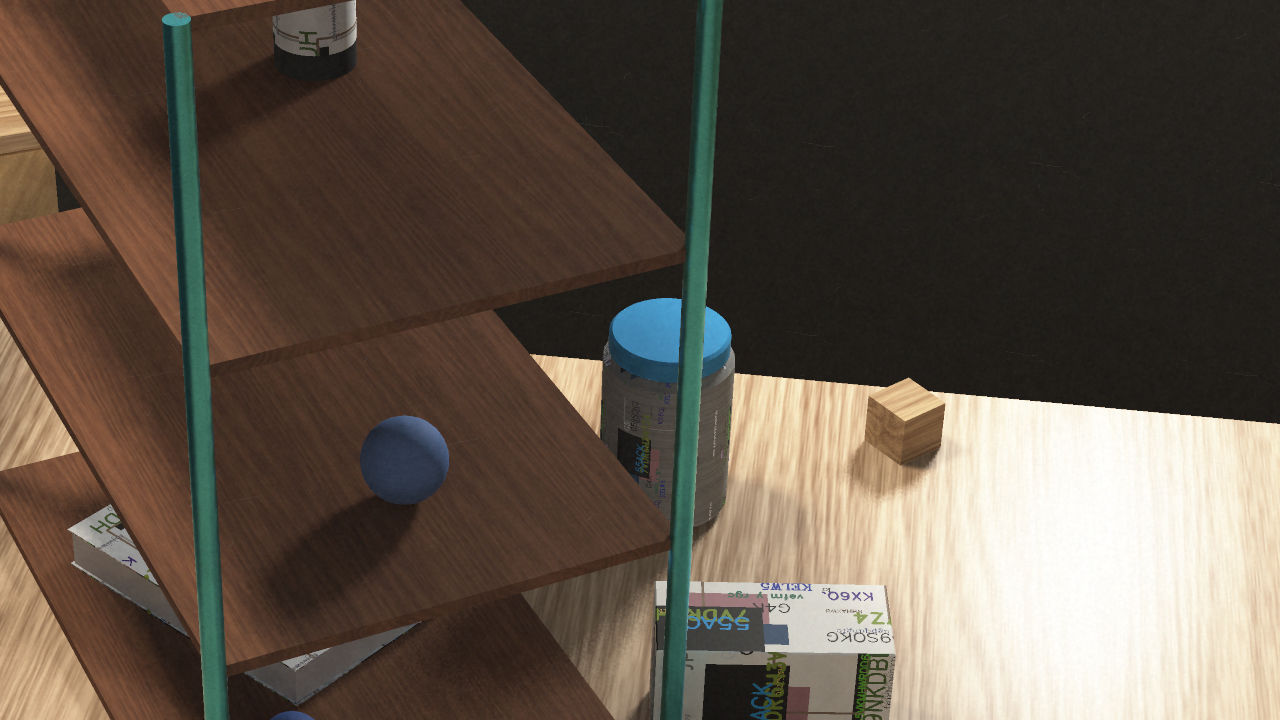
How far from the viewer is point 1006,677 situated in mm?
1765

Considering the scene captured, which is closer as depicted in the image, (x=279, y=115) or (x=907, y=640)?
(x=279, y=115)

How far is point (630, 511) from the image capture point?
1.579 metres

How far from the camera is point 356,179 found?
4.934 ft

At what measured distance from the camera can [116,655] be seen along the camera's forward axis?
5.715ft

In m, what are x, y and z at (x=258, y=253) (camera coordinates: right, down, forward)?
(-0.184, -0.052, 1.443)

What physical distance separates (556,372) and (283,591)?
52.6 cm

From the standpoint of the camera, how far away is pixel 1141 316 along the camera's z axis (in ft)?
7.754

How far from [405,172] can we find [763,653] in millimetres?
346

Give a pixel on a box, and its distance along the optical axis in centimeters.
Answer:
(781, 652), 164.9 centimeters

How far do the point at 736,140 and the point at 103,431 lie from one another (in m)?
0.812

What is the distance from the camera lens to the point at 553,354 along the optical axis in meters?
2.447

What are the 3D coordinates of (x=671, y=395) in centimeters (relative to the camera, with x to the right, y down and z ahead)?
(1.9, 2.1, 180.3)

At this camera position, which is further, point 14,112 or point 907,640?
point 14,112

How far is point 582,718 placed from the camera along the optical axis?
5.612 feet

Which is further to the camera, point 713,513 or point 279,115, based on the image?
point 713,513

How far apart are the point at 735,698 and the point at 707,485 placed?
21.8 centimetres

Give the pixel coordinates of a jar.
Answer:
(653, 398)

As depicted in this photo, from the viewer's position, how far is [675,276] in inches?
94.16
